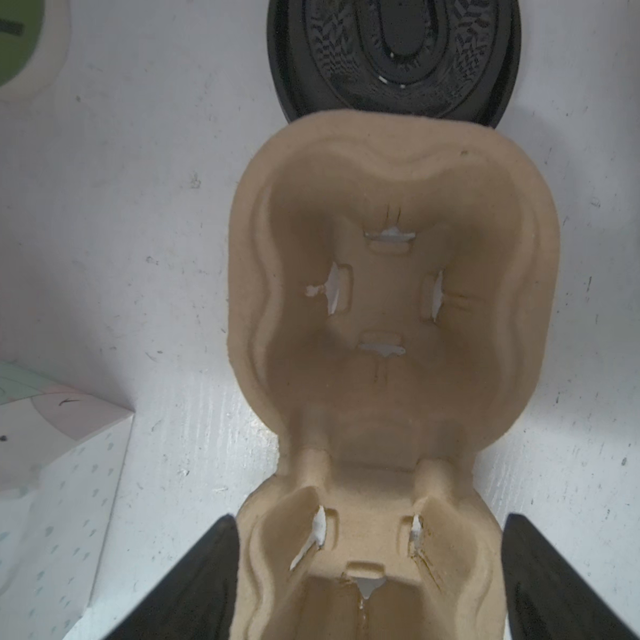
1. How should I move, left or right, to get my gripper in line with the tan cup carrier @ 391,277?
right
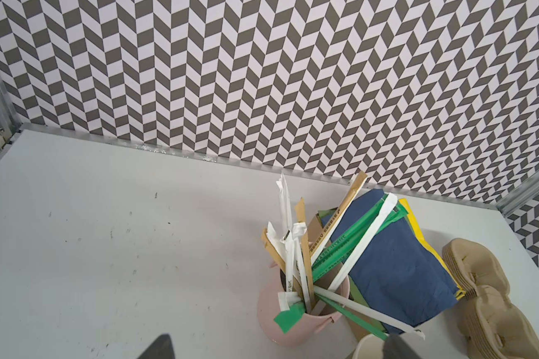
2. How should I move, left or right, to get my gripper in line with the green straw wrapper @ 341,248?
right
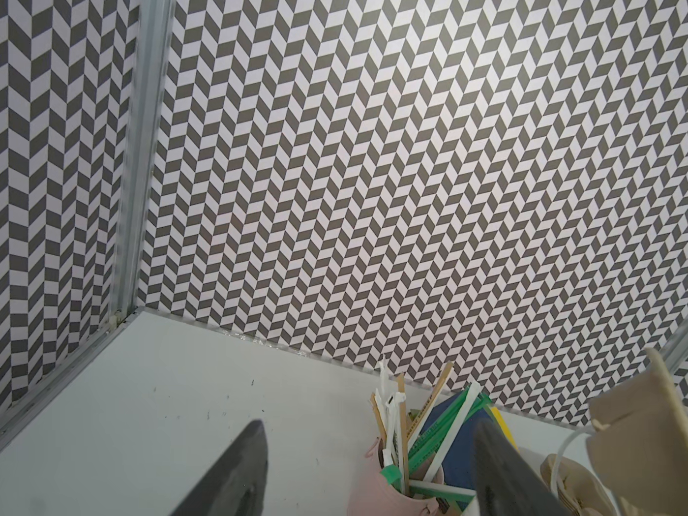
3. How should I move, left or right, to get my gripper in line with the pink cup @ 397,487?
right
